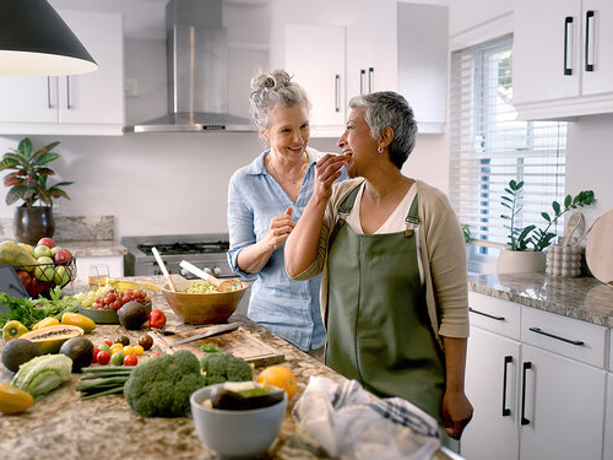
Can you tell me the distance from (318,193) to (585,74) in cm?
148

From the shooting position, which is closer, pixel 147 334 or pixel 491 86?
pixel 147 334

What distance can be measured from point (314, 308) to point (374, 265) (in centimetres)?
42

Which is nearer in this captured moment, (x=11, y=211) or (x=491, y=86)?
(x=491, y=86)

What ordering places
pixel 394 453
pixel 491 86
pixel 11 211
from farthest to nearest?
pixel 11 211 → pixel 491 86 → pixel 394 453

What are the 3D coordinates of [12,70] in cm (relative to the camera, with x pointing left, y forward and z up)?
(108, 233, 59)

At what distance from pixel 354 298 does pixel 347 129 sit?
19.0 inches

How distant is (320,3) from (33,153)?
2.34 meters

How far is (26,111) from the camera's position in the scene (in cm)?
408

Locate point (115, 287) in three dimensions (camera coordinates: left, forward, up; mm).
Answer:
(661, 2204, -200)

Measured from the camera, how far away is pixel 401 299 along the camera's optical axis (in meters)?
1.76

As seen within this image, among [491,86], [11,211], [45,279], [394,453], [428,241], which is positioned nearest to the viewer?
[394,453]

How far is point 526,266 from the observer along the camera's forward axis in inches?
127

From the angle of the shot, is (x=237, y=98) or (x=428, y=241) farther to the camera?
(x=237, y=98)

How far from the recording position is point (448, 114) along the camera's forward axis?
13.0 ft

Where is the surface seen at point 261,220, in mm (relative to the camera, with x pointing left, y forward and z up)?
(156, 2232, 34)

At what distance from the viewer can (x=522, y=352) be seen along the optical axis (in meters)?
2.64

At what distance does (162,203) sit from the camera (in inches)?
193

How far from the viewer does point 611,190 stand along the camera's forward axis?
2.96 m

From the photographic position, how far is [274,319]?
2138mm

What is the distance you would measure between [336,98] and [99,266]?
224 centimetres

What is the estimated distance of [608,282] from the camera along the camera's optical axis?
258cm

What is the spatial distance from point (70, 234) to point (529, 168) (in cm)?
314
